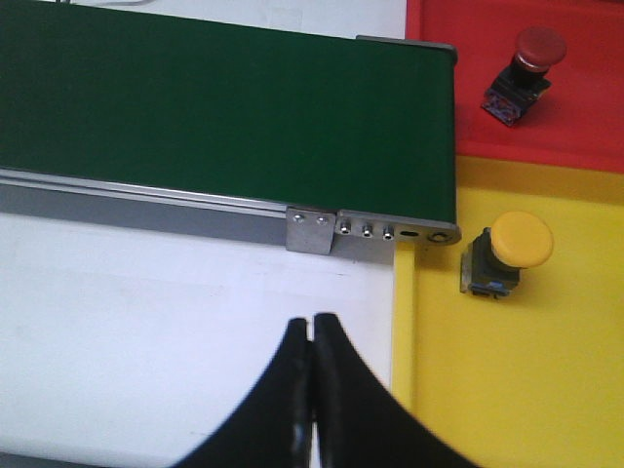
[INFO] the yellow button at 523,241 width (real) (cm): 3.7
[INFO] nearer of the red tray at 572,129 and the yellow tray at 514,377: yellow tray
